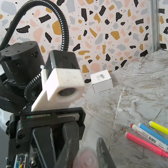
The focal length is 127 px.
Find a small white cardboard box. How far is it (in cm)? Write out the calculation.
Pixel: (101, 80)
Endpoints: (91, 84), (111, 78)
Apparent size = √((111 − 91)² + (84 − 78)²) = 21 px
True size ≈ 9.1 cm
Depth = focal length × true size / apparent size = 127 × 9.1 / 21 = 55.0 cm
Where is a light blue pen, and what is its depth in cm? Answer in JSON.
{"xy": [161, 138], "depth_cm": 34.0}
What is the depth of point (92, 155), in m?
0.080
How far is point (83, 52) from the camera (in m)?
0.704
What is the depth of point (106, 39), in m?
0.717
